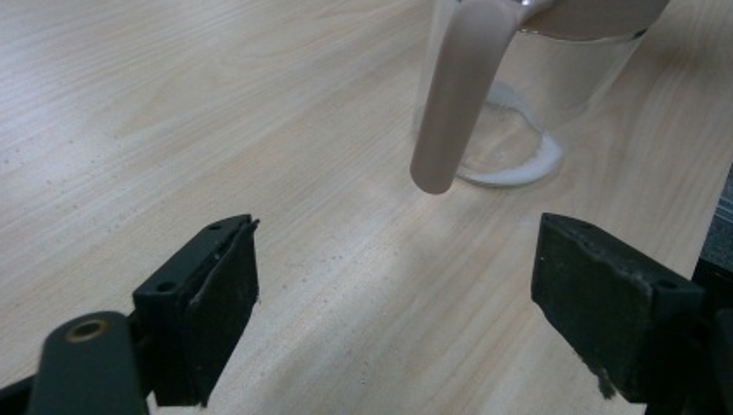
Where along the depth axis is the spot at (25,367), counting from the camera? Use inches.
About 4.4 inches.

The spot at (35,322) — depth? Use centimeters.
The spot at (35,322) sits about 12.9 centimeters away.

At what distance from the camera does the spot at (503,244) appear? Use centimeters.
Looks like 16.4 centimeters.

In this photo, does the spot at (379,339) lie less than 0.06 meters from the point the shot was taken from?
Nope.

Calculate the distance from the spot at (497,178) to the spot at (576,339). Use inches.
About 4.1 inches.

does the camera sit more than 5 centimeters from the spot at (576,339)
Yep.

